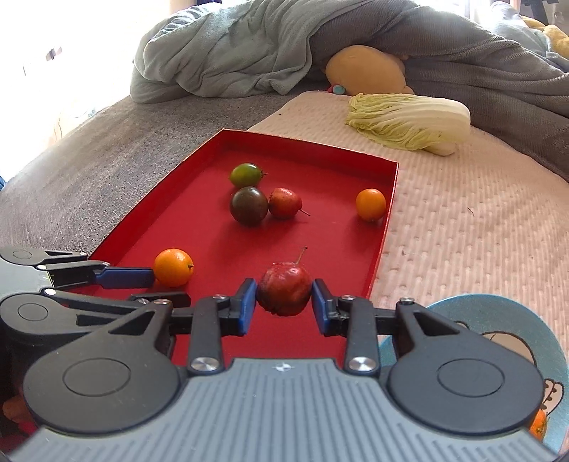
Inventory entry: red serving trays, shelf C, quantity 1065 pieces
Which is closer to where the photo was taken from, the dark brown fruit at x=249, y=205 or the napa cabbage at x=409, y=123? the dark brown fruit
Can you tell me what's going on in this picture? A black gripper with blue fingertips holds a dark red fruit over a red tray with several small fruits on it, while a cabbage and a blue plate sit nearby.
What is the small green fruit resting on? The red tray.
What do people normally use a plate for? A plate is normally used for serving or holding food.
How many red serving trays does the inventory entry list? The entry lists 1065 pieces.
